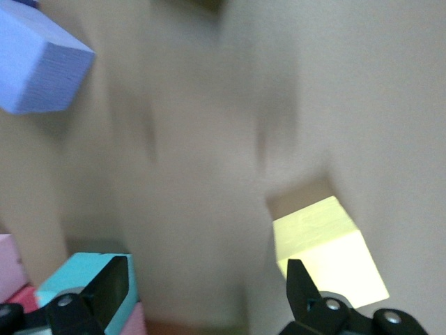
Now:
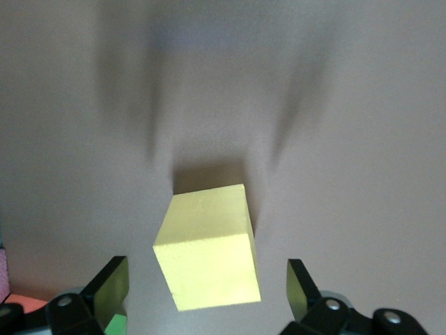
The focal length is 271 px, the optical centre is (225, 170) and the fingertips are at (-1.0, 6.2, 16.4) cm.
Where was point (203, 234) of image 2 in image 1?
[317, 241]
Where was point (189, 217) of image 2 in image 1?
[299, 232]
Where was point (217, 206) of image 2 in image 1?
[318, 218]
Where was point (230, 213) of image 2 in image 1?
[333, 220]
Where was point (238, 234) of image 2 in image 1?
[350, 233]
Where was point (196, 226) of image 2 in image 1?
[307, 237]
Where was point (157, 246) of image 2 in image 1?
[282, 260]
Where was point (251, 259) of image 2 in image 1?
[369, 254]
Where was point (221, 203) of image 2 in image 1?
[321, 215]
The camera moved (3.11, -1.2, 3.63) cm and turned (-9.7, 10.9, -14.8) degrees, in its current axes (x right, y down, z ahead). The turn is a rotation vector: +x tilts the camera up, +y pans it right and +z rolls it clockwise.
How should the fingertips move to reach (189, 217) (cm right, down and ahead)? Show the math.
Match in image 1: (299, 232)
Lens distortion: small
Without the rotation = (299, 232) rotated by (9.7, -10.9, 14.8) degrees = (234, 194)
Disparity in x = 234 - 189 = 45 px
Pixels from centre = 234 - 225 = 9 px
Depth = (focal length * move right - pixels from centre * move ahead) / disparity = (271 * 3.11 - 9 * 3.63) / 45 = (842.81 - 32.67) / 45 = 810.14 / 45 = 18.0 cm
Right of the camera = (x - centre x) * depth / focal length = (189 - 225) * 18.0 / 271 = -2.4 cm
Down from the camera = (y - centre y) * depth / focal length = (217 - 170) * 18.0 / 271 = 3.1 cm
Offset = (right, down, depth) - fingertips = (-2.4, 3.1, 18.0) - (-1.0, 6.2, 16.4) = (-1.4, -3.1, 1.6) cm
Between the fingers? no
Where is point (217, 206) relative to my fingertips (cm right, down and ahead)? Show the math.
Match in image 1: (318, 218)
Lens distortion: small
Without the rotation = (318, 218) rotated by (9.7, -10.9, 14.8) degrees = (254, 185)
Disparity in x = 254 - 217 = 37 px
Pixels from centre = 254 - 225 = 29 px
Depth = (focal length * move right - pixels from centre * move ahead) / disparity = (271 * 3.11 - 29 * 3.63) / 37 = (842.81 - 105.27) / 37 = 737.54 / 37 = 19.9 cm
Right of the camera = (x - centre x) * depth / focal length = (217 - 225) * 19.9 / 271 = -0.6 cm
Down from the camera = (y - centre y) * depth / focal length = (206 - 170) * 19.9 / 271 = 2.6 cm
Offset = (right, down, depth) - fingertips = (-0.6, 2.6, 19.9) - (-1.0, 6.2, 16.4) = (0.4, -3.6, 3.5) cm
Between the fingers? no
